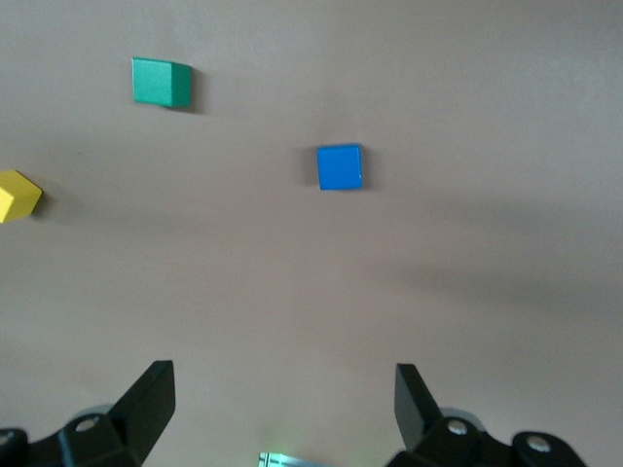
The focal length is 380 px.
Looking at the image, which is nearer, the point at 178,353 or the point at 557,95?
the point at 557,95

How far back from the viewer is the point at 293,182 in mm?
501

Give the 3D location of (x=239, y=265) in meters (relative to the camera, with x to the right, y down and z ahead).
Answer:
(-0.108, 0.044, 0.550)

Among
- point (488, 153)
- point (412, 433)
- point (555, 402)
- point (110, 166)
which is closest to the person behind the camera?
point (412, 433)

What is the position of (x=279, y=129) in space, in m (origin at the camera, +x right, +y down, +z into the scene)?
(-0.044, -0.134, 0.481)

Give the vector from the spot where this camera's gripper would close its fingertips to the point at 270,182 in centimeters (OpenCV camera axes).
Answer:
(-4.8, -13.0, 34.0)

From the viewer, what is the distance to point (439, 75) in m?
0.440

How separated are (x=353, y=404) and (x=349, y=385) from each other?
0.037 meters

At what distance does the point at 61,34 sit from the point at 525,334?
0.739 meters

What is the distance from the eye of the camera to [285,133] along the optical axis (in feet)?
1.580

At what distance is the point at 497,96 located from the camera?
0.440 m

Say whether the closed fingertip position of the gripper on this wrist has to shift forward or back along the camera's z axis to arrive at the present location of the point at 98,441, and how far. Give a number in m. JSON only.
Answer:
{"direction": "back", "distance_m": 0.064}

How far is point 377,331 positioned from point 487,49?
1.291ft

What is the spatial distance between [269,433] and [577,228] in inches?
22.47

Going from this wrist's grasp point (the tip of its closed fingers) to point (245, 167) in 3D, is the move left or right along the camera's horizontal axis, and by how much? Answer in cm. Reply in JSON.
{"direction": "left", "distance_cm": 8.0}

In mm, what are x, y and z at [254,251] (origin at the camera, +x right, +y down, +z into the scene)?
(-85, 24, 540)

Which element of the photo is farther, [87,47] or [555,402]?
[555,402]

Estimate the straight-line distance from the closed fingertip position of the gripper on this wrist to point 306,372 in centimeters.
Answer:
46.2

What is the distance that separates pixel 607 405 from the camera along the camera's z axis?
0.554m

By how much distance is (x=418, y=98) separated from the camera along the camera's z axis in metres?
0.451

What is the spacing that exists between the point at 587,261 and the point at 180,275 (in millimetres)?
566

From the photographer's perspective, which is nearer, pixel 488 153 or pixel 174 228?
pixel 488 153

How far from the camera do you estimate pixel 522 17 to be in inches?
16.25

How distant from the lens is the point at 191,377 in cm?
63.0

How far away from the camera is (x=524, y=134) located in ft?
1.476

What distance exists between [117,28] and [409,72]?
1.192 ft

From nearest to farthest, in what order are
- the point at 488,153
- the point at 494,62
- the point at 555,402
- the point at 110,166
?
1. the point at 494,62
2. the point at 488,153
3. the point at 110,166
4. the point at 555,402
